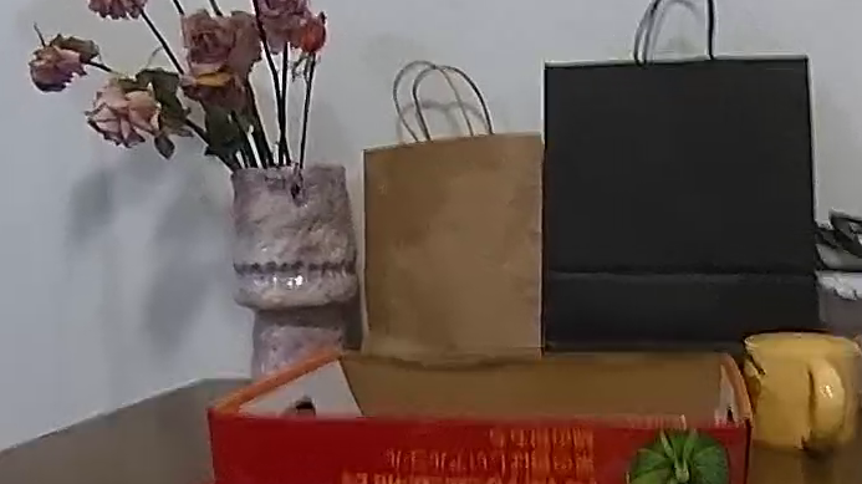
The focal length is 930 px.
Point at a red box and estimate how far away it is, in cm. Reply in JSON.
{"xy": [333, 427], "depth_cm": 55.1}
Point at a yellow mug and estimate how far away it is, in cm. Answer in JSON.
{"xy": [804, 376], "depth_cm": 67.6}
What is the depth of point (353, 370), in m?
0.788
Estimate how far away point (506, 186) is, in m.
0.918
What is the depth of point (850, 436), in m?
0.683
